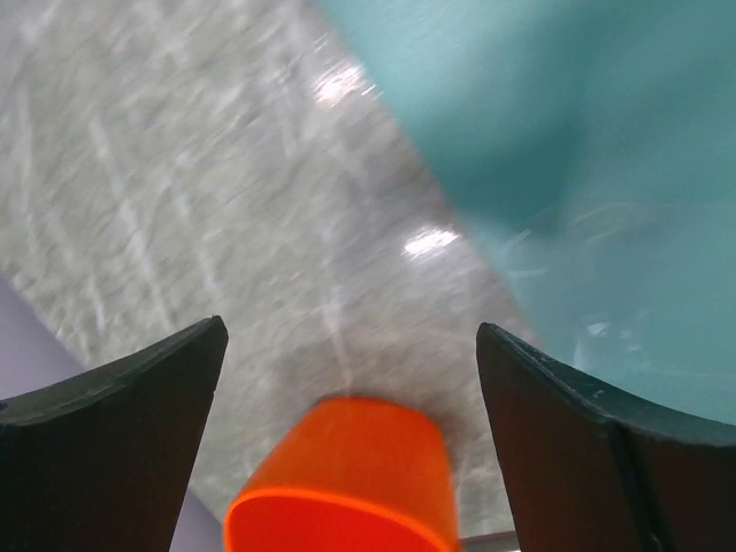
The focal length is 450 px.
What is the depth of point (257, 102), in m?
0.192
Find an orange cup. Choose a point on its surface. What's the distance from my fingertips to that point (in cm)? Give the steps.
Where the fingertips would meet: at (348, 332), depth ≈ 14.9 cm
Orange cup: at (357, 480), depth ≈ 18.7 cm
Forward = object depth − fingertip depth = 18.7 − 14.9 = 3.8 cm
Right of the fingertips ≈ 0.2 cm
Down from the fingertips ≈ 6.6 cm
Straight-line distance = √(forward² + right² + down²) = √(3.8² + 0.2² + 6.6²) = 7.6 cm
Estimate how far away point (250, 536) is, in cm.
22.4
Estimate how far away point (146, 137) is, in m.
0.212
